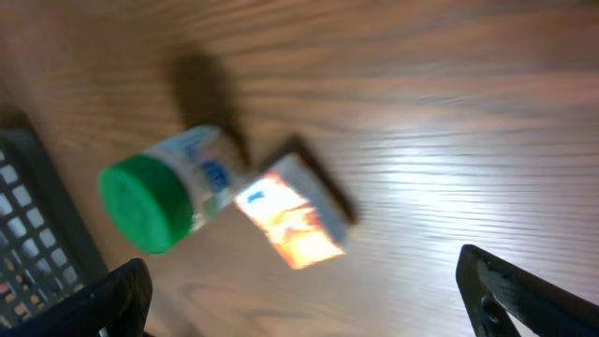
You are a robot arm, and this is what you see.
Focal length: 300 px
[request] What gripper opening do I need for the jar (m)? Digits only.
[reply] 0.063
[request] Work out how long the jar is. I need it in m. Digits only.
[reply] 0.101
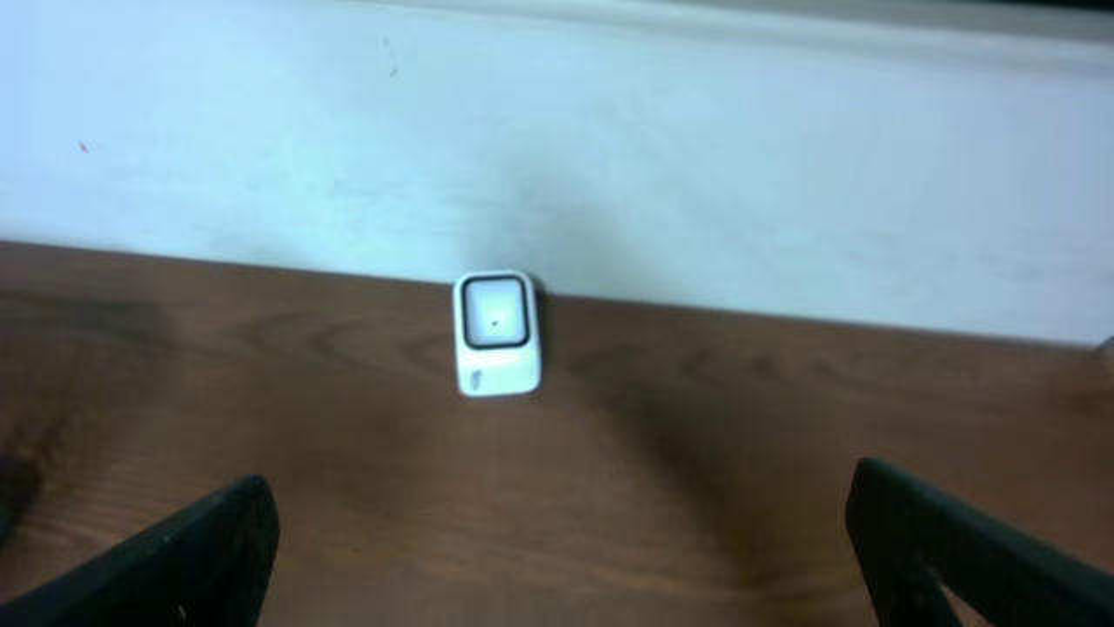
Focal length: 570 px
[request] What gripper opening do I need for the white barcode scanner (m)? Digits only.
[reply] 0.090
[request] Work out how long the white barcode scanner is. I need it in m. Digits only.
[reply] 0.136
